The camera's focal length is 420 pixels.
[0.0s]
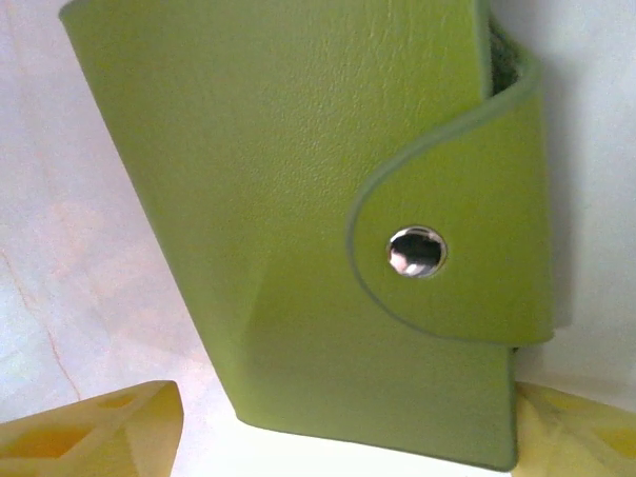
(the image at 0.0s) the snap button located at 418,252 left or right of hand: right
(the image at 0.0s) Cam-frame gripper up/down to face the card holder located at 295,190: up
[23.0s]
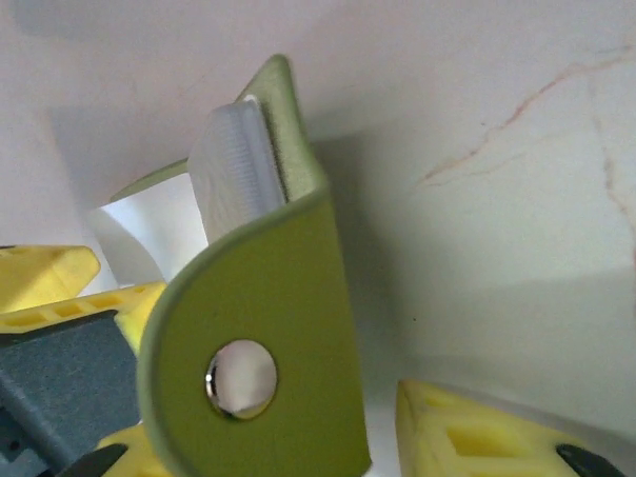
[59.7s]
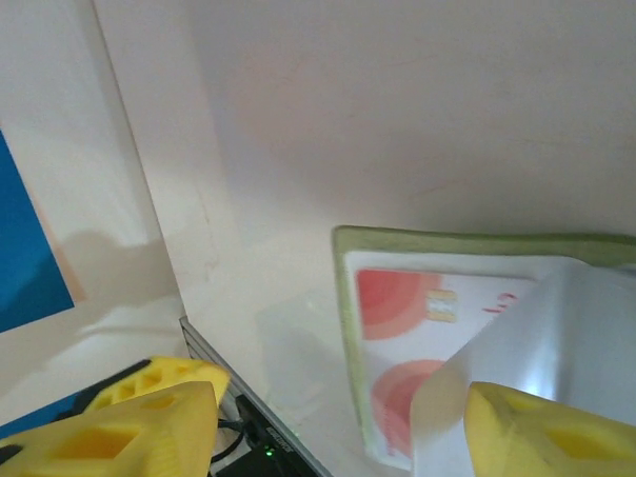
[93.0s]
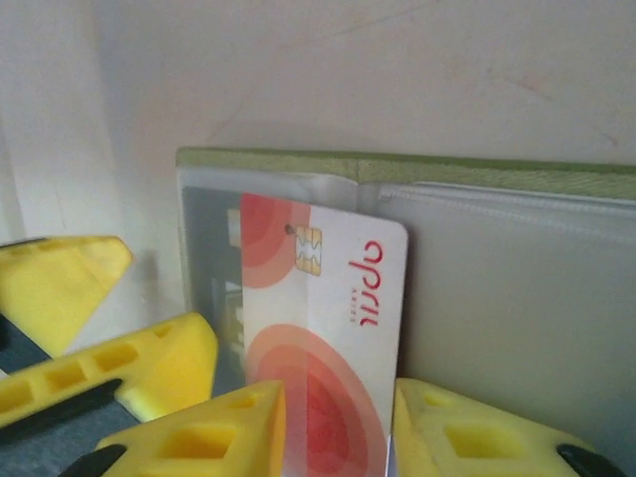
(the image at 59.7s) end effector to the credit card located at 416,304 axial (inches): 1.8
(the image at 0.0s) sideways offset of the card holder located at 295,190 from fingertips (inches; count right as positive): -0.3
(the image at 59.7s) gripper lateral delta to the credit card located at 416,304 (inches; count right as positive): 1.0
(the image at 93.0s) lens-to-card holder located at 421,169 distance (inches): 3.4
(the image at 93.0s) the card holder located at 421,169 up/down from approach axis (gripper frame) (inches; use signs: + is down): -1.9
